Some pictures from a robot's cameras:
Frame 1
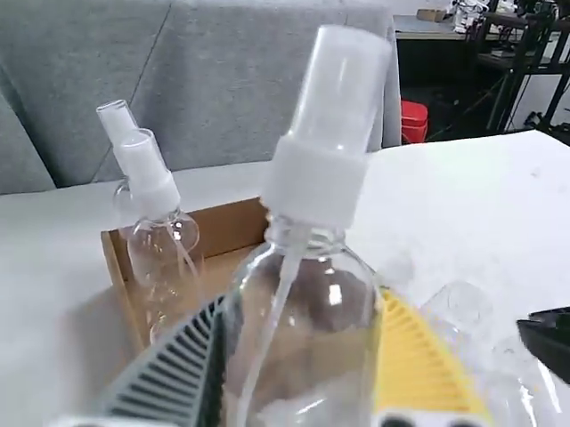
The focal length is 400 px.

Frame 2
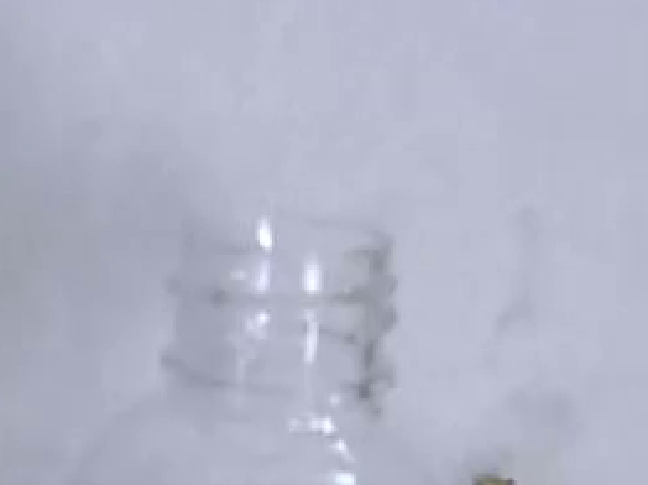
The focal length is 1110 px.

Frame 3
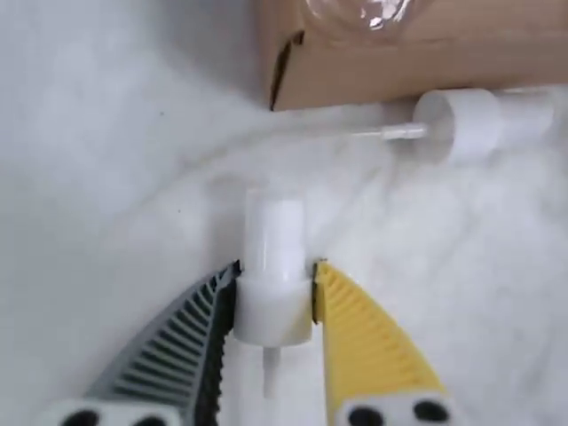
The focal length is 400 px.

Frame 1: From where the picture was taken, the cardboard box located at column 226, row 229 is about 14.2 inches away.
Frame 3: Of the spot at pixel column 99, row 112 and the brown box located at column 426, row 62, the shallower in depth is the brown box located at column 426, row 62.
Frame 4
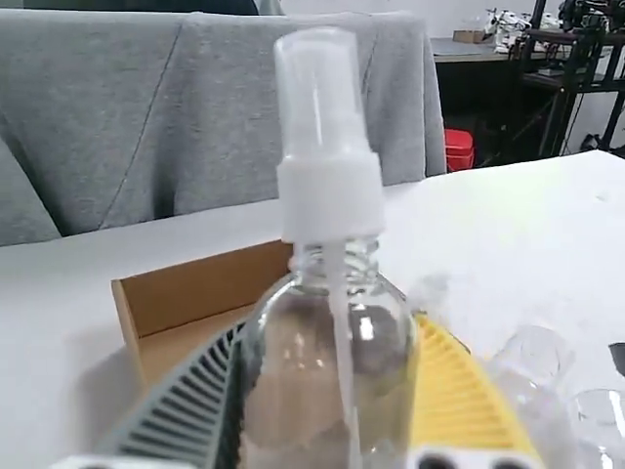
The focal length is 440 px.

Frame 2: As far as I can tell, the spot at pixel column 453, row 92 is 8.7 inches from the camera.
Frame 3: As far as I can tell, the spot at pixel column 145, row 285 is 5.1 inches from the camera.
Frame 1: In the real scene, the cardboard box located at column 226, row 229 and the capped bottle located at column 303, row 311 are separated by 10.8 inches, point to point.
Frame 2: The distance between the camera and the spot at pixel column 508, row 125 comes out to 8.7 inches.
